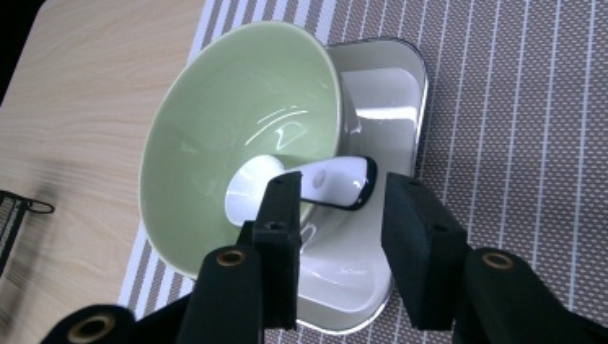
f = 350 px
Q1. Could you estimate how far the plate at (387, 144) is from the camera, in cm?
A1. Approximately 18.9 centimeters

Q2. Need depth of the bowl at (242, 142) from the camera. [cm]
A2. Approximately 21.6 centimeters

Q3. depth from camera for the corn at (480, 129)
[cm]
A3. Can't see any corn

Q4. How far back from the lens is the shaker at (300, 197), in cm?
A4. No shaker in this image

